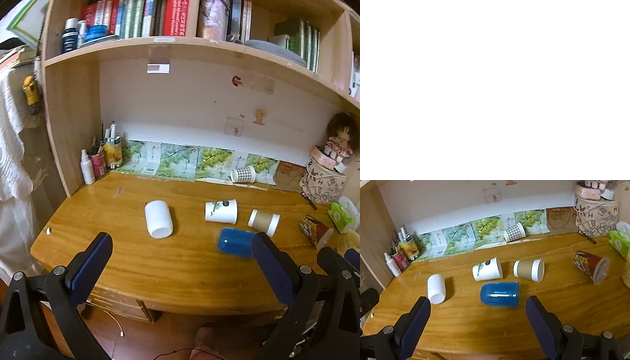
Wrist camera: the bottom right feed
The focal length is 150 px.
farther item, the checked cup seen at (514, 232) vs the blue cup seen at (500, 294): checked cup
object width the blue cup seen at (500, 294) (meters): 0.067
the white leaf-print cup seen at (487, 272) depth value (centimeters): 46.7
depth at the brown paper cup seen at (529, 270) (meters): 0.418
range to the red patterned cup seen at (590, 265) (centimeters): 34.6
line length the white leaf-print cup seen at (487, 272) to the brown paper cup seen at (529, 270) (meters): 0.128
